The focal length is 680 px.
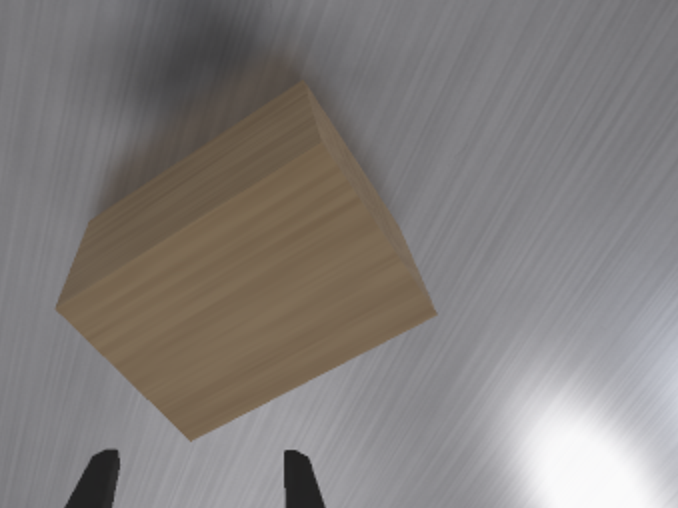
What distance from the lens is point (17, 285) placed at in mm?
161

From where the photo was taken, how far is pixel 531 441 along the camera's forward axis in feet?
0.695

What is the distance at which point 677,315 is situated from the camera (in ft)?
0.632

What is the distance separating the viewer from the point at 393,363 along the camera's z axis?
0.190 m

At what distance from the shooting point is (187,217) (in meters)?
0.122

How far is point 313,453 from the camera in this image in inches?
8.04

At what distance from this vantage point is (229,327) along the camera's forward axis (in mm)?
132

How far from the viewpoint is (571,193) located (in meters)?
0.169

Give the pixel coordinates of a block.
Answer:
[245, 269]

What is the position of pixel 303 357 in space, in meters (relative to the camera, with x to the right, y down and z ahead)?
(-0.008, 0.021, 0.138)
